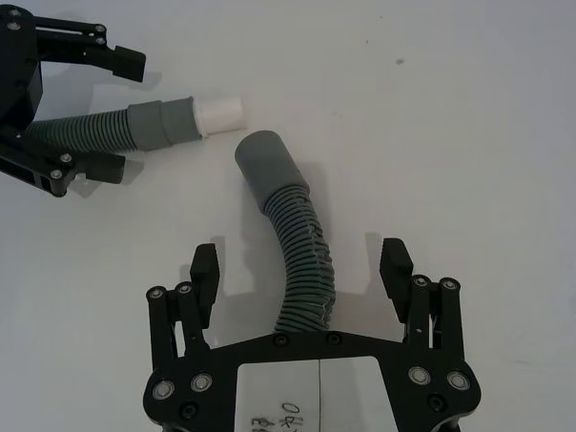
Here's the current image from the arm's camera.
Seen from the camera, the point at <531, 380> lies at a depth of 15.4 cm.
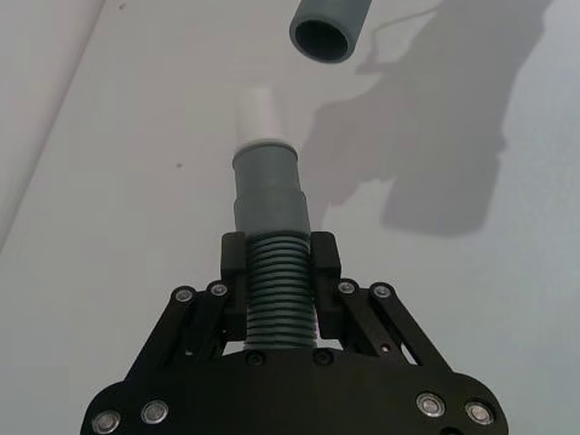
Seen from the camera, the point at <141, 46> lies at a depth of 43.5 cm.
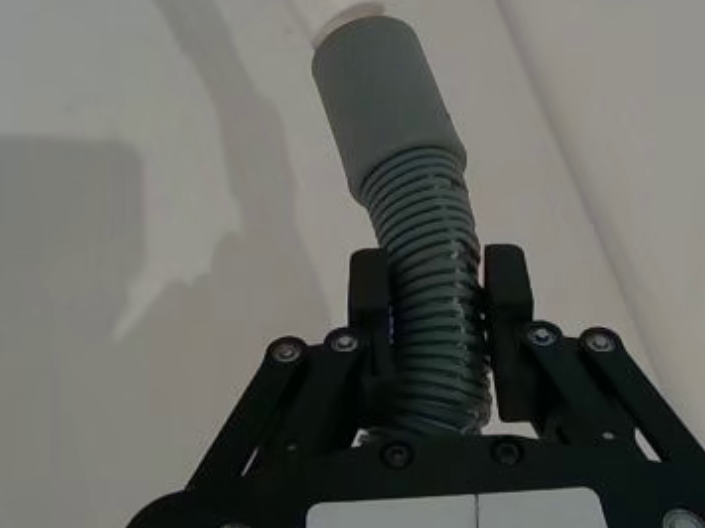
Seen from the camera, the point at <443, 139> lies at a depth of 17.3 cm.
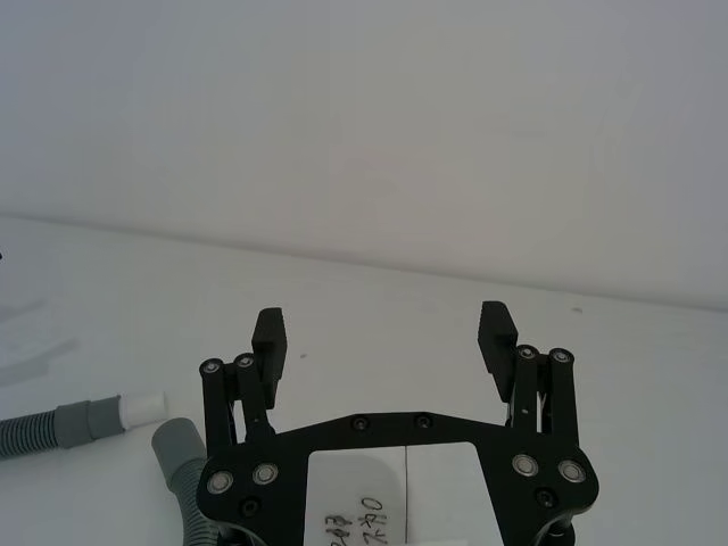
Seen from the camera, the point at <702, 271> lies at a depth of 45.0 cm.
